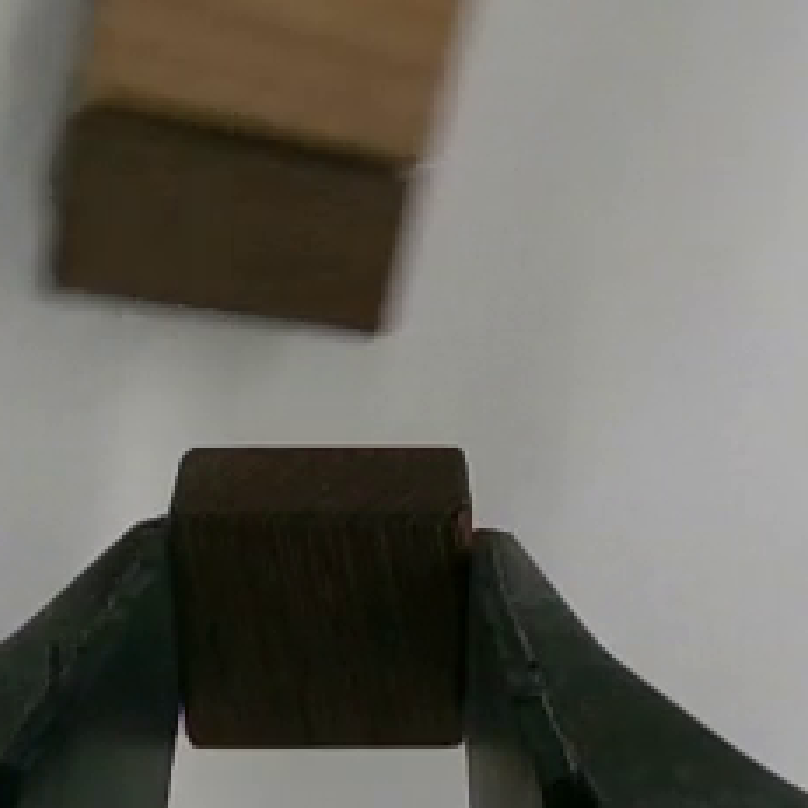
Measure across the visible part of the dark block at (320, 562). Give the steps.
Physical size: about 3.2 cm
Edge pixels: (320, 449), (320, 746)
Apparent size = 746 - 449 = 297 px
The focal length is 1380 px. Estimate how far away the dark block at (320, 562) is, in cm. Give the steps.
Distance from the camera = focal length * physical size / apparent size = 1380 * 3.2 / 297 = 14.9 cm
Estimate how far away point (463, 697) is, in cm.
14.4
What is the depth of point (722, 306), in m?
0.344
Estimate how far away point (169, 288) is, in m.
0.225
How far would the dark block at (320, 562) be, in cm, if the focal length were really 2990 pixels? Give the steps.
Distance from the camera = focal length * physical size / apparent size = 2990 * 3.2 / 297 = 32.2 cm
